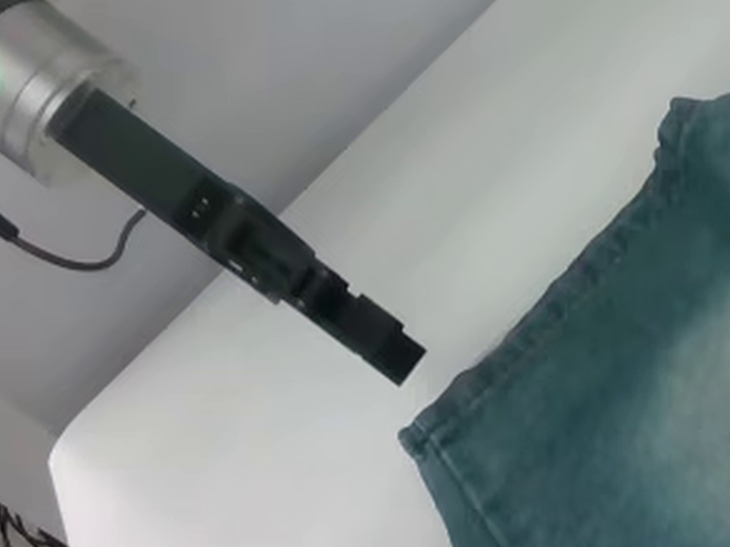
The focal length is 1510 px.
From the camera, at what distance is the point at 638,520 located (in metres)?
0.45

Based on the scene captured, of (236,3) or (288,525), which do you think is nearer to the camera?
(288,525)

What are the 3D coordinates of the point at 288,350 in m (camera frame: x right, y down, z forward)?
(-0.037, 0.038, 0.744)

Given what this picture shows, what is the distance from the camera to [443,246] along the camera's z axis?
0.70 meters

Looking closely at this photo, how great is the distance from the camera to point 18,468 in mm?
2014

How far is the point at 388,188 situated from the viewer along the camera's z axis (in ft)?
2.66

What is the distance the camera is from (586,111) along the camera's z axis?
0.69 meters

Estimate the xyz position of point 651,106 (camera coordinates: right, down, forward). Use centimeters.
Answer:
(12.4, -7.3, 64.7)

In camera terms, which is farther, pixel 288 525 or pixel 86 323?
pixel 86 323

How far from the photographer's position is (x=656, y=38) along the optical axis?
0.70 m

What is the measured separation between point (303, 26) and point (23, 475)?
1264 mm

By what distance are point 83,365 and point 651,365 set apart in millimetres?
481

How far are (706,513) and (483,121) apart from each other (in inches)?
15.10

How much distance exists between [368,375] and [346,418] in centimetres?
2.4

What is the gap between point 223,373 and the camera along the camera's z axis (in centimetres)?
78.6

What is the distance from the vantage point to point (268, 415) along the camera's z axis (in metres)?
0.70

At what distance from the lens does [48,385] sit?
35.76 inches

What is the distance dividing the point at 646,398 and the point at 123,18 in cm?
46.4

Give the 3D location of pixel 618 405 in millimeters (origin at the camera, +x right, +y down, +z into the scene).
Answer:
(85, 45, 503)

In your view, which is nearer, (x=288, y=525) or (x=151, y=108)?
(x=288, y=525)

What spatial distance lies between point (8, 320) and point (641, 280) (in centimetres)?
45.5
